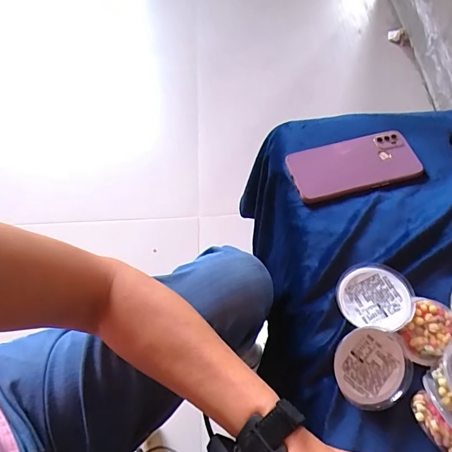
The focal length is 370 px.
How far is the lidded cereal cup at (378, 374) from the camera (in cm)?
35.5
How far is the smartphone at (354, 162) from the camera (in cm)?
48.3
